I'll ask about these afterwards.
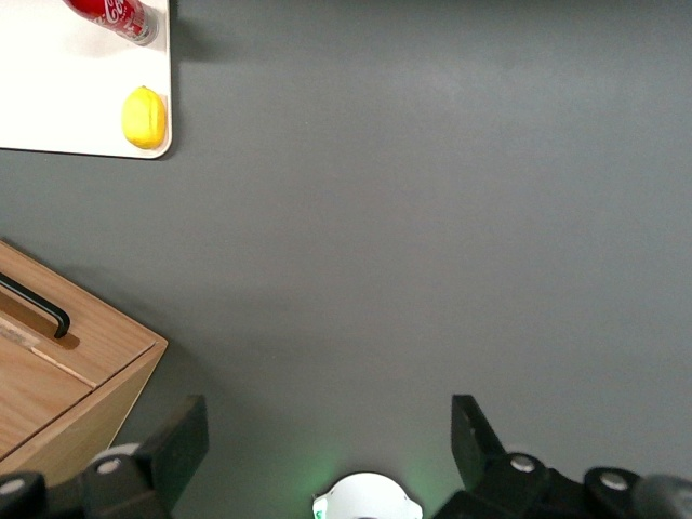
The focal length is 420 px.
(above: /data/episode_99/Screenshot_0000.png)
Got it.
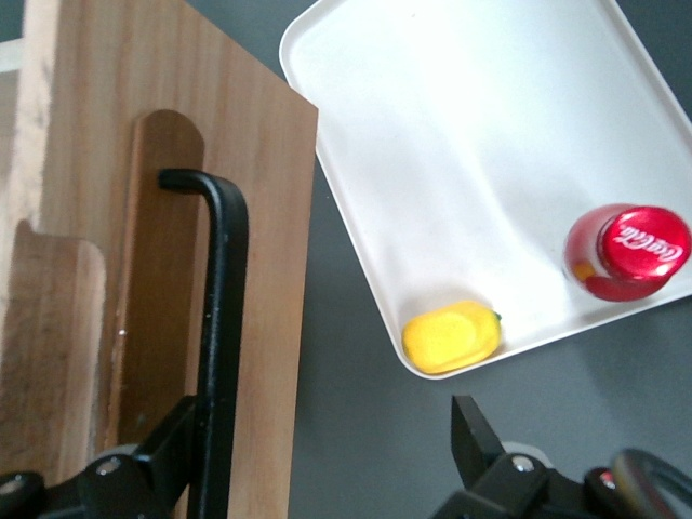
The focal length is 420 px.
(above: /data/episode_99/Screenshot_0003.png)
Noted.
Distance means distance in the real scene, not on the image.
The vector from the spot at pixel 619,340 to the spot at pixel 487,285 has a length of 103 millimeters.
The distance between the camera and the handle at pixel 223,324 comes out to 125 millimeters.
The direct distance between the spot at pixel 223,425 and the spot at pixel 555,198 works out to 305 millimeters.
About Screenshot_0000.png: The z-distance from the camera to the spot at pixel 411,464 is 703 millimeters.
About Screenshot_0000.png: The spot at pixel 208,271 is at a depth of 645 millimeters.
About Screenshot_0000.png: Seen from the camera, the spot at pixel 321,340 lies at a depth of 662 millimeters.
